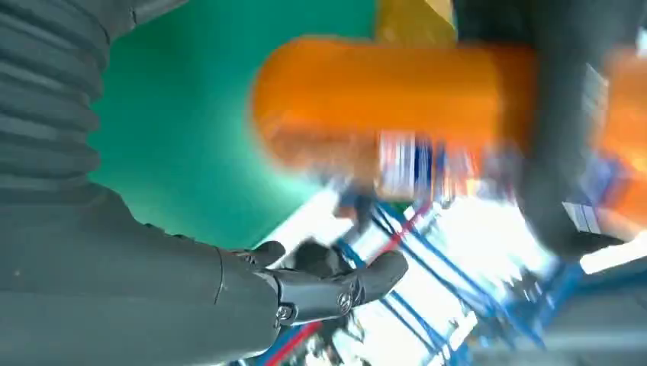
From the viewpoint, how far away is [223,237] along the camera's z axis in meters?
0.650

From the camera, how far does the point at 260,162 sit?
56.5cm

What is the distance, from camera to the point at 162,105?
0.346 m

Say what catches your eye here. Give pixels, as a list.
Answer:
- bottle (382, 100)

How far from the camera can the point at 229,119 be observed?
1.430 ft

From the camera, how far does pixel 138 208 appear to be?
0.418 meters

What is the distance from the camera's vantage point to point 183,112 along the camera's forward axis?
372 millimetres

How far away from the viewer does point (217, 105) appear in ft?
1.322
